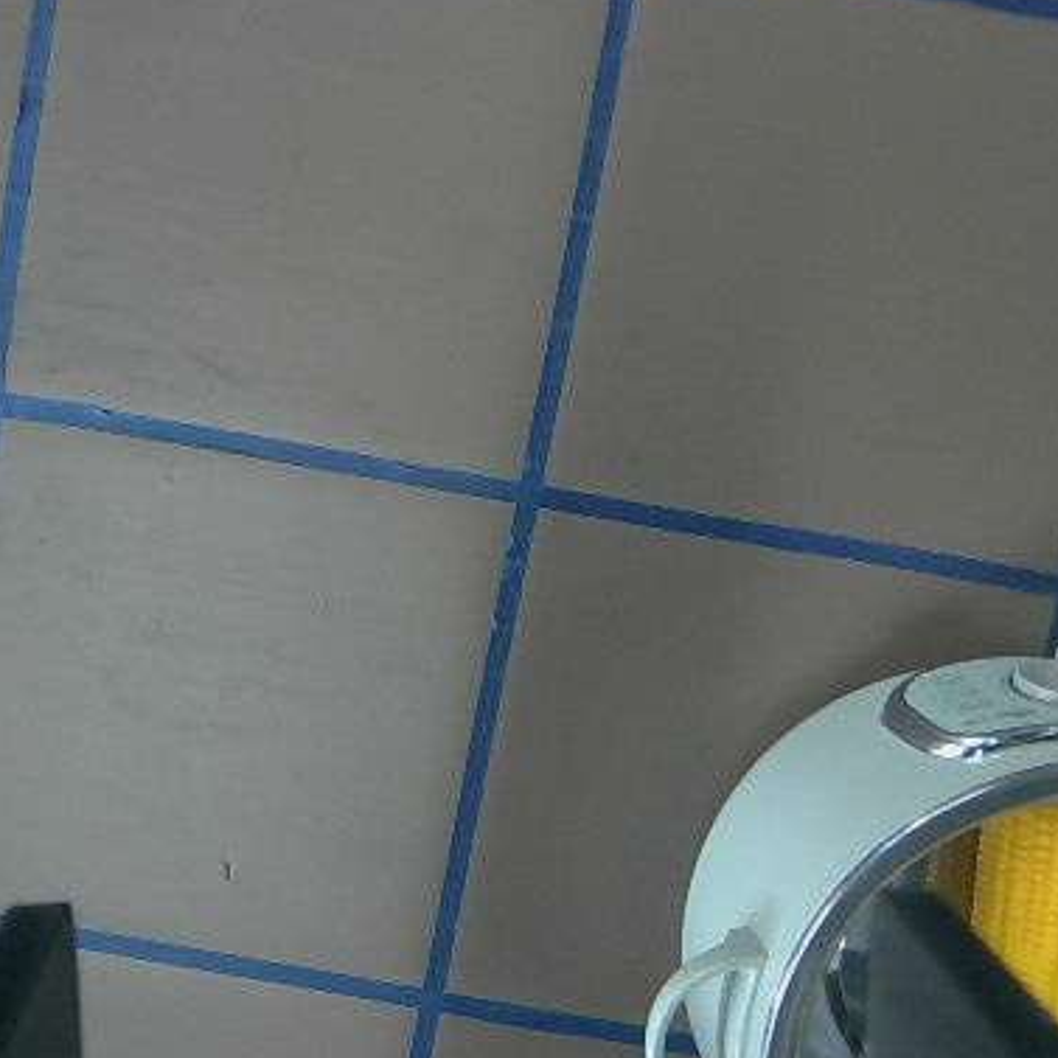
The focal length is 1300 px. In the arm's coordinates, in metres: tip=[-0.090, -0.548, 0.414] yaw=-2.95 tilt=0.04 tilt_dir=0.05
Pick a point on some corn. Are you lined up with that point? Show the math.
Corn: at (1056, 857)
Spot straight below the gripper: (425, 498)
Offset right in the picture ≈ 0.234 m
Offset up in the picture ≈ -0.125 m
Picture right, in the arm's axes = (cos(yaw), sin(yaw)) = (cos(-2.95), sin(-2.95)) = (-0.982, -0.190)
Picture up, in the arm's axes = (-sin(yaw), cos(yaw)) = (0.190, -0.982)
Move = offset right × picture right + offset up × picture up = 0.234 × (-0.982, -0.190) + (-0.125) × (0.190, -0.982) = (-0.254, 0.078) m
Target = tip + move = (-0.090, -0.548) + (-0.254, 0.078) = (-0.344, -0.470) m
Distance to move = √((-0.254)² + 0.078²) = 0.266 m
Lined up (within 0.02 m)? 0.266 ≥ 0.02, so no
